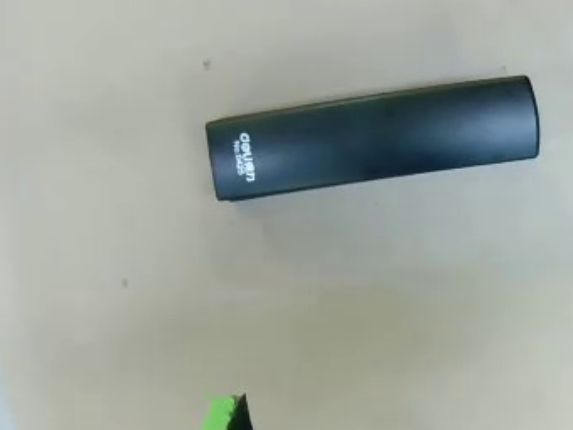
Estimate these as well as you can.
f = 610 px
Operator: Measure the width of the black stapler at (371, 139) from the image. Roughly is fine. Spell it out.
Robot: three centimetres
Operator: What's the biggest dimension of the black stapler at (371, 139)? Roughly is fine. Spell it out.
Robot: eleven centimetres
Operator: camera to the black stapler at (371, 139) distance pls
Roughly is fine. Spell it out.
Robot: nineteen centimetres
